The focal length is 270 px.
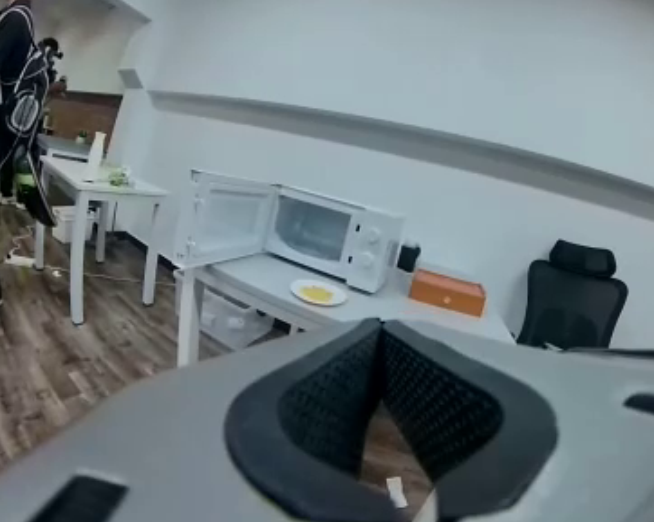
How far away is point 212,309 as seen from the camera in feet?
5.912

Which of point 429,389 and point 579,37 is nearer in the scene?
point 429,389

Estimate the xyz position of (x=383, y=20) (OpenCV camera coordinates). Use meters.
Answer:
(0.299, -1.476, 1.244)

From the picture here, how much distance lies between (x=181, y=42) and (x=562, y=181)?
325.8 cm

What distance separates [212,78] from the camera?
5.956 ft

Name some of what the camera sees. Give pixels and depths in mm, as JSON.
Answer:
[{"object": "plate", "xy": [317, 293], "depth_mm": 777}]

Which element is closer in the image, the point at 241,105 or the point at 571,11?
the point at 571,11

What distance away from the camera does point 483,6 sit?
3.238ft

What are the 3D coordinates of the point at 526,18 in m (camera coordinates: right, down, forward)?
(1.138, -1.379, 0.904)

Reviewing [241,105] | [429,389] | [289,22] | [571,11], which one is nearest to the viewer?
[429,389]

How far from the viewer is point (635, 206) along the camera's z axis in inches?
38.05

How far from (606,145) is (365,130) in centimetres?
144.9

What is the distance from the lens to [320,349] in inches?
3.83

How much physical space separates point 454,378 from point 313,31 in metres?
2.070

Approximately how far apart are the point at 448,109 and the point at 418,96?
193 millimetres

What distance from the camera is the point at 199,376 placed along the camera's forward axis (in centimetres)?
8.1

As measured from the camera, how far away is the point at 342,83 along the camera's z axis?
4.664 ft

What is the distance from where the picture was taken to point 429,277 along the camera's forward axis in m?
0.923
